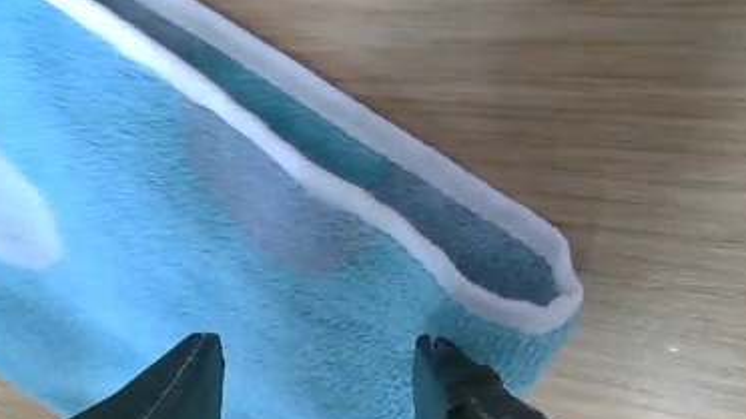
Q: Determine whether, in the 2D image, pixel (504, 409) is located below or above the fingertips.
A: below
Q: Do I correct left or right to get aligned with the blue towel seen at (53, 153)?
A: left
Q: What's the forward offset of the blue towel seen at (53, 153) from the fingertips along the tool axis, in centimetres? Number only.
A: 4.7
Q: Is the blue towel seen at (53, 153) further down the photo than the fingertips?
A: no
